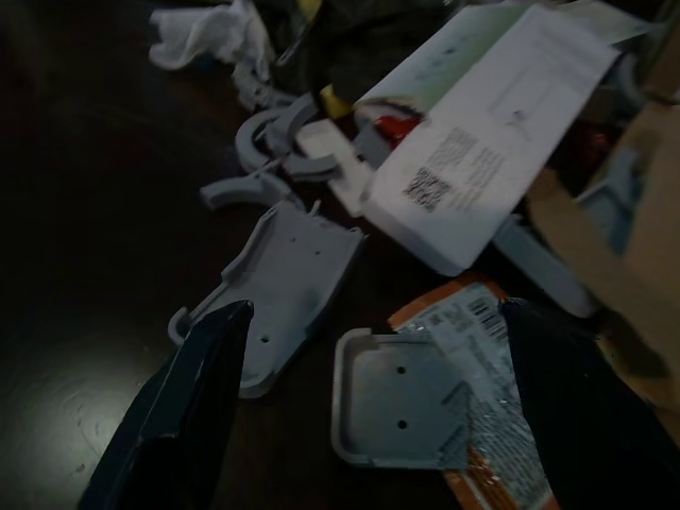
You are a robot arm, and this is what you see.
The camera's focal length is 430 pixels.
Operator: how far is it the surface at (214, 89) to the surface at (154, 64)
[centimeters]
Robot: 6.5
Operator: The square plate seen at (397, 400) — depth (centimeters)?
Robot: 14.9
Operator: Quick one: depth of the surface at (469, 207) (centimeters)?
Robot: 18.1
